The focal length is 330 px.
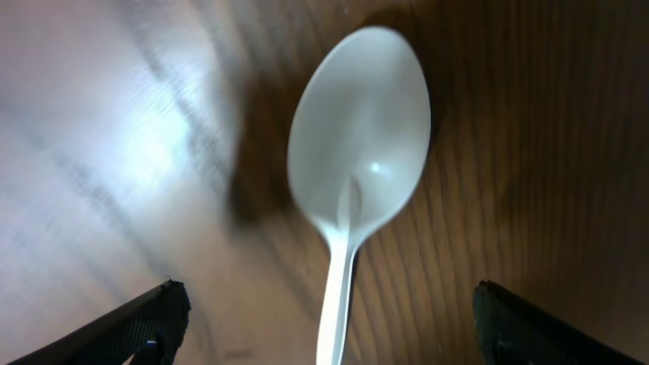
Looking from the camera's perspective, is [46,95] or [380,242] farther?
[380,242]

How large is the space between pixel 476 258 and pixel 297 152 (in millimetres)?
79

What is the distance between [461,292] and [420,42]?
0.10m

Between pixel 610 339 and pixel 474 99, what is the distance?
146 mm

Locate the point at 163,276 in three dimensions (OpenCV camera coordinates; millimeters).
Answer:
(-61, 35, 121)

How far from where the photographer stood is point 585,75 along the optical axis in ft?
0.30

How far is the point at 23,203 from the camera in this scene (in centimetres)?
10.3

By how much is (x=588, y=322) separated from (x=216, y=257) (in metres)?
0.16

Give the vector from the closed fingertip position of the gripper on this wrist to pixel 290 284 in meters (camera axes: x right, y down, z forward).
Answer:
(-0.013, 0.005, 0.031)

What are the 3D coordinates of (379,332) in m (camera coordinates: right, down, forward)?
(0.023, 0.065, 0.143)

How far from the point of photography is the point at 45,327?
0.13 meters

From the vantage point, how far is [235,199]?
0.11 m

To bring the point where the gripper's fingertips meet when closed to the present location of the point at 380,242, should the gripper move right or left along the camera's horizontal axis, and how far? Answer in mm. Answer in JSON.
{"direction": "right", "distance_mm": 20}

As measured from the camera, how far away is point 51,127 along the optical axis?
0.301ft

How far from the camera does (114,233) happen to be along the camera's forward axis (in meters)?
0.11

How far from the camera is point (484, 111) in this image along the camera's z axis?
95mm

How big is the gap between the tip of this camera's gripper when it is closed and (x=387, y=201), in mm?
35

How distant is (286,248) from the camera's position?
0.384ft

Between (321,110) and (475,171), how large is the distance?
53 mm

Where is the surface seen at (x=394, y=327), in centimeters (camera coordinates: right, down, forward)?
(2.9, 6.3, 14.2)

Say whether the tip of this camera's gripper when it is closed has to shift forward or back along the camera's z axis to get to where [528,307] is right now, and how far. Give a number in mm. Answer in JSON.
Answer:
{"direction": "back", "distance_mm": 22}

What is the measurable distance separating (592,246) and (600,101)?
59mm

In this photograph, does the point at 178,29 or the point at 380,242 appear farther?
the point at 380,242

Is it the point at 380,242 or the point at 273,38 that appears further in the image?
the point at 380,242

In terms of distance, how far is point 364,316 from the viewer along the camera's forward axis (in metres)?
0.14
